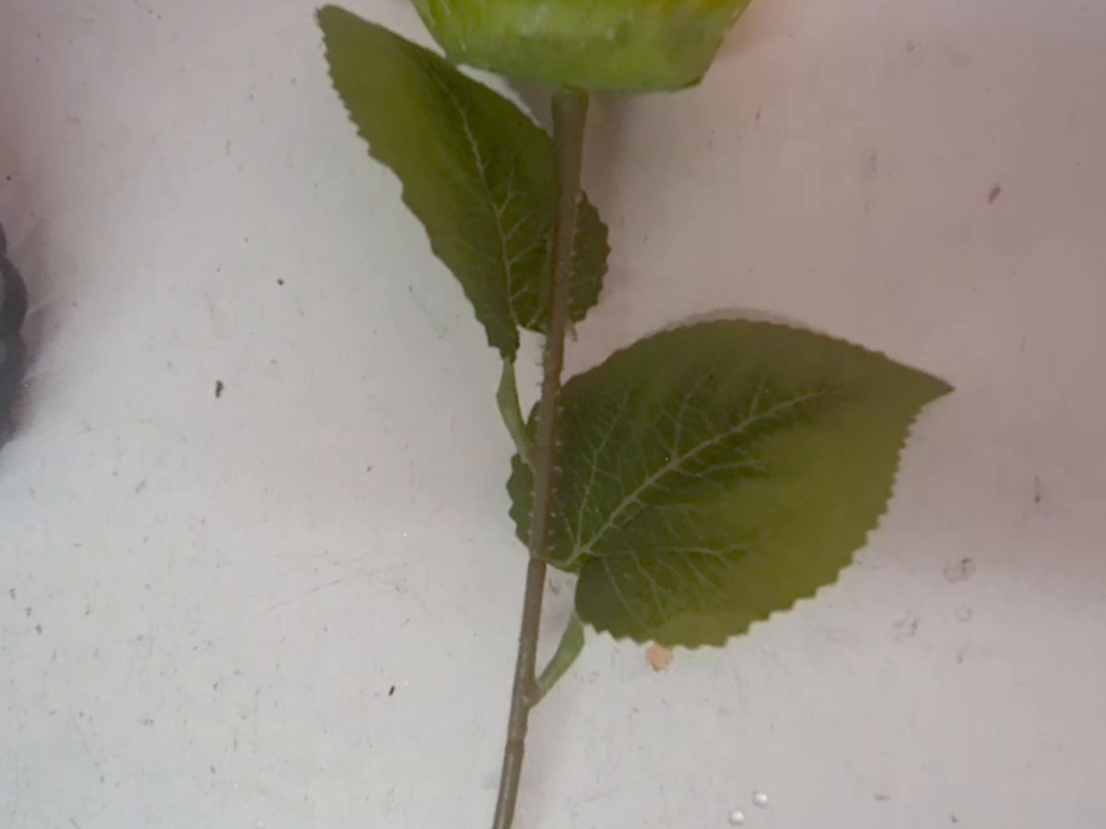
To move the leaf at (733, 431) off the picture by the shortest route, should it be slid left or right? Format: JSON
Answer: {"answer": "right"}
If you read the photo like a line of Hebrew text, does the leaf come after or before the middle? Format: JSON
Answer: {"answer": "before"}
